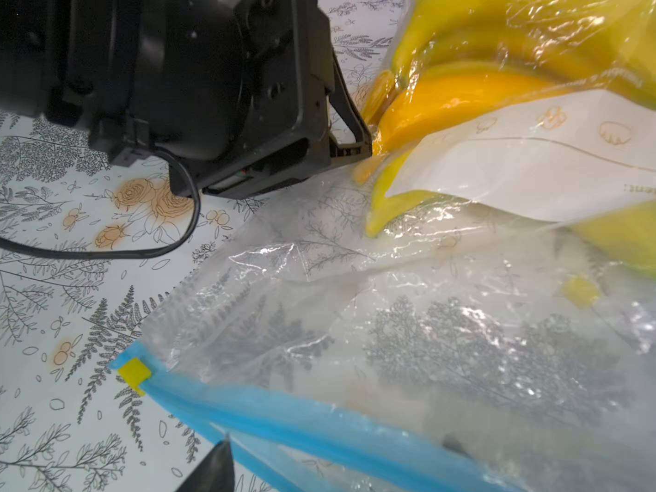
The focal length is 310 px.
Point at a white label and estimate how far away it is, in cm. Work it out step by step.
Pixel: (573, 156)
Edges: (553, 97), (578, 219)
Apparent span = √((578 − 553)² + (219 − 97)²) = 125 px
Actual span ≈ 5.1 cm
Distance from the camera = focal length × actual span ÷ apparent span = 310 × 5.1 ÷ 125 = 12.6 cm
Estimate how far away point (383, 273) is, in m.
0.185
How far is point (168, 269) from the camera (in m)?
0.211
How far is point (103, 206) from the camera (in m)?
0.249
